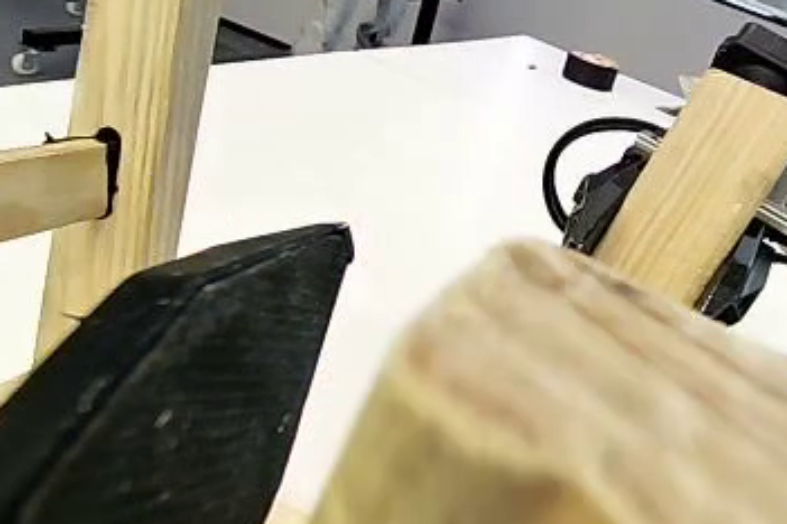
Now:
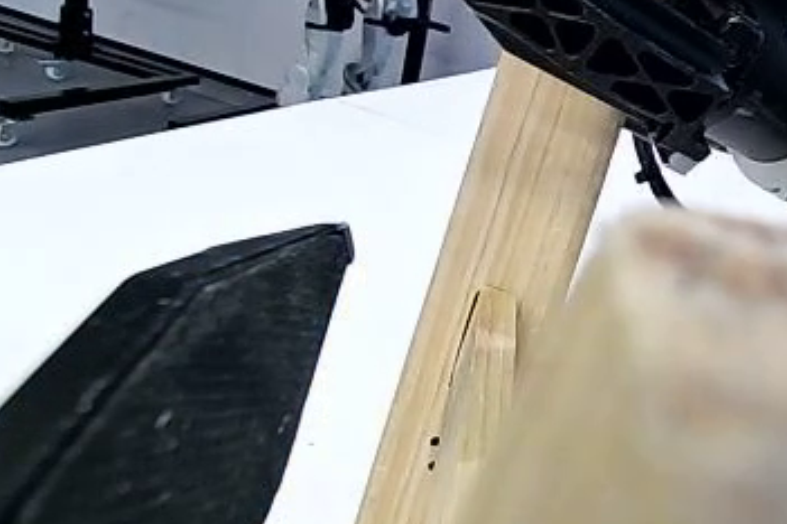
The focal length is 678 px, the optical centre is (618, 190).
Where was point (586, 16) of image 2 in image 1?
moved
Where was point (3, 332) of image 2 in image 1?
hidden
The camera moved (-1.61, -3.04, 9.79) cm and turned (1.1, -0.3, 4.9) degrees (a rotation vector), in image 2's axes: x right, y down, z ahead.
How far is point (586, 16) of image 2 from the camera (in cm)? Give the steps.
In image 1: it moved, so can't triangulate
Estimated depth ≈ 16.4 cm
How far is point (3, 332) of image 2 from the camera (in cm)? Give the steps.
In image 1: hidden, so can't triangulate
Estimated depth ≈ 33.7 cm
